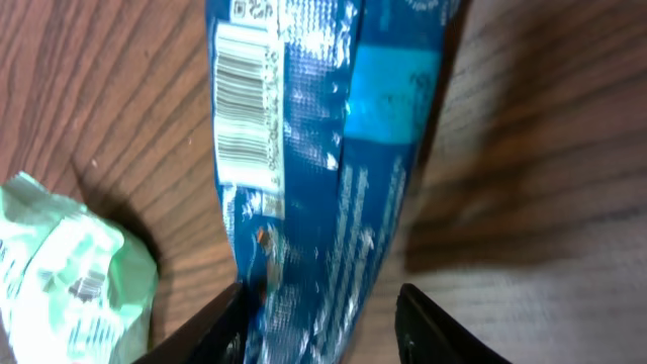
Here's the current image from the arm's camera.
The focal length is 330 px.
[request] Figure out whether the spot at pixel column 538, row 289 or the spot at pixel column 307, row 34 is nearer the camera. Answer in JSON.
[reply] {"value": "spot at pixel column 307, row 34"}
[request] In this picture, how far from the camera is the spot at pixel column 195, row 226 in mm? Answer in JSON.
[reply] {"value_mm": 142}
[request] Which is nearest the camera out of the spot at pixel column 402, row 211 and the spot at pixel column 374, row 155? Answer in JSON.
[reply] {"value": "spot at pixel column 374, row 155"}
[request] How far into the scene is the spot at pixel column 238, row 34, counting from the camera in mm? Answer in JSON.
[reply] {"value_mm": 65}
